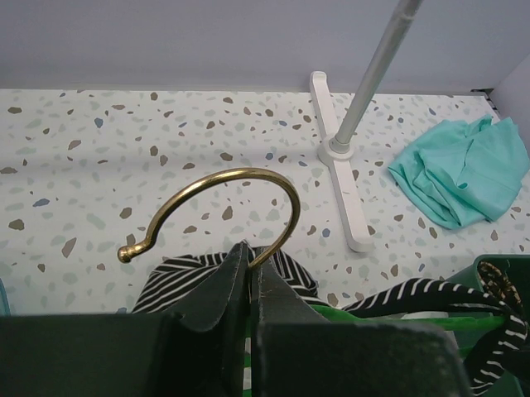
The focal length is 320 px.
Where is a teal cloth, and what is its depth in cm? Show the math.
Location: (460, 173)
Edges: (435, 126), (502, 214)
Span in pixels = √((502 - 435)² + (214 - 126)²) = 111 px
Real span ≈ 20.2 cm
Depth = focal length · real span / span in pixels = 320 · 20.2 / 111 = 58.2 cm
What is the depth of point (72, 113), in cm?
51.0
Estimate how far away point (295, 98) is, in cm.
61.9
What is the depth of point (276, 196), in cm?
50.1
